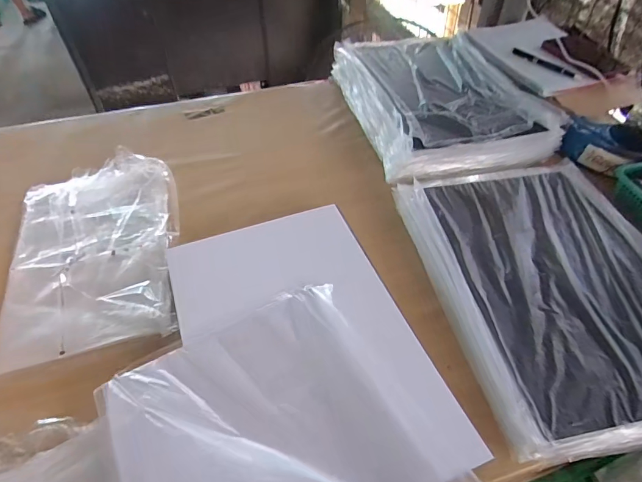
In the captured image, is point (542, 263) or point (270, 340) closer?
point (270, 340)

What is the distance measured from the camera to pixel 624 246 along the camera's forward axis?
0.590 meters

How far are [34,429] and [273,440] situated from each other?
27.9 cm

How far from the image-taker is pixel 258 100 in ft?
3.117

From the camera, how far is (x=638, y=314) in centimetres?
51.4

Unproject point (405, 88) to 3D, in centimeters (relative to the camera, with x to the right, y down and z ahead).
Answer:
(16.9, -30.4, 80.7)

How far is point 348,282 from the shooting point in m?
0.526

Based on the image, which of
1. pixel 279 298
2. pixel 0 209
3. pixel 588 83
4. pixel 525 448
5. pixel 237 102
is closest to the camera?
pixel 525 448

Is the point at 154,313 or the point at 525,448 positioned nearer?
the point at 525,448

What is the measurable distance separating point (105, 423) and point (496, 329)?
458 mm

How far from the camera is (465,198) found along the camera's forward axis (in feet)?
2.164

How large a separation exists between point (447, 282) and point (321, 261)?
0.173 m

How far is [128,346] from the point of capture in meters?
0.520

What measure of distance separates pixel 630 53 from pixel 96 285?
1110mm

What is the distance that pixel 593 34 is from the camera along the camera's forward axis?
930 mm

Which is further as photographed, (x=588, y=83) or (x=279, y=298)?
(x=588, y=83)

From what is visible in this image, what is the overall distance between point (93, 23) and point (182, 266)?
2.463m

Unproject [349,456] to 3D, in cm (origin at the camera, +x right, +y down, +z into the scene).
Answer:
(2.8, 20.9, 39.1)

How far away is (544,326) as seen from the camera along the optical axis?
49.8cm

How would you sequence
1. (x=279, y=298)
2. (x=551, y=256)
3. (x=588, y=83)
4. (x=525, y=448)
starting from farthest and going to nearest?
1. (x=588, y=83)
2. (x=551, y=256)
3. (x=279, y=298)
4. (x=525, y=448)

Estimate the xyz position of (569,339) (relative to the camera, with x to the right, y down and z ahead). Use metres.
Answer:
(0.301, 0.119, 0.488)

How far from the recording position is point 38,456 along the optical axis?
1.409ft

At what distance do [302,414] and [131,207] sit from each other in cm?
45.5
